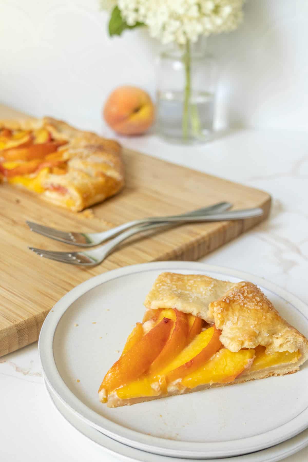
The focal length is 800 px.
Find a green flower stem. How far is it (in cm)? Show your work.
Pixel: (186, 92)
Edge pixels: (184, 139), (187, 40)
Span in the image = sqrt((187 - 184)**2 + (139 - 40)**2) = 99 px
Real span ~ 11.3 cm
Distance = focal length * real span / span in the image = 800 * 11.3 / 99 = 91.3 cm
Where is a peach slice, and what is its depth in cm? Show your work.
Pixel: (138, 356)
Edge pixels: (98, 391), (172, 322)
Span in the image = sqrt((172 - 98)**2 + (391 - 322)**2) = 101 px
Real span ~ 7.1 cm
Distance = focal length * real span / span in the image = 800 * 7.1 / 101 = 56.2 cm
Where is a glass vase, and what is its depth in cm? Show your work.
Pixel: (186, 94)
Edge pixels: (184, 142), (188, 42)
Span in the image = sqrt((188 - 184)**2 + (142 - 42)**2) = 100 px
Real span ~ 11.8 cm
Distance = focal length * real span / span in the image = 800 * 11.8 / 100 = 94.4 cm
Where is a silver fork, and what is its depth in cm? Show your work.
Pixel: (113, 243)
Edge pixels: (38, 254), (259, 208)
Span in the image = sqrt((259 - 38)**2 + (254 - 208)**2) = 226 px
Real span ~ 19.4 cm
Distance = focal length * real span / span in the image = 800 * 19.4 / 226 = 68.7 cm
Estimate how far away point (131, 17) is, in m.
0.874
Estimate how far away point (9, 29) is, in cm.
115.5
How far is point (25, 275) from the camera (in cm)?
65.9
